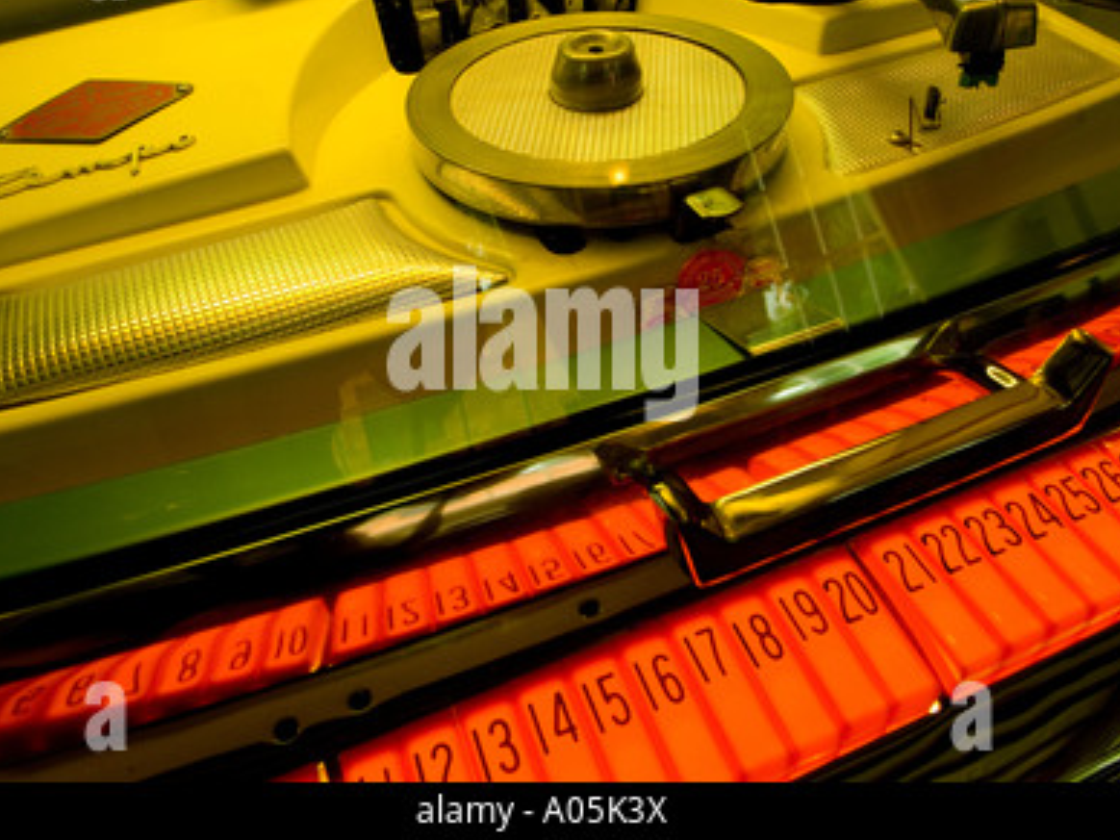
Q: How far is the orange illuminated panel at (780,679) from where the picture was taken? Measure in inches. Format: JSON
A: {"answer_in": 15.9}
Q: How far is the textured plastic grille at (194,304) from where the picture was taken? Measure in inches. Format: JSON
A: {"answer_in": 17.2}
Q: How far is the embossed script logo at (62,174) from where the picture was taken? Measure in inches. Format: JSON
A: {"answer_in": 19.4}
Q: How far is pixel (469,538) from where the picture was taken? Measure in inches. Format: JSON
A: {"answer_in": 14.8}
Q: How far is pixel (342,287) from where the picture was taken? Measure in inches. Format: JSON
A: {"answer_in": 17.4}
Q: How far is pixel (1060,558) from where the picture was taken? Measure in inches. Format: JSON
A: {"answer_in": 17.1}
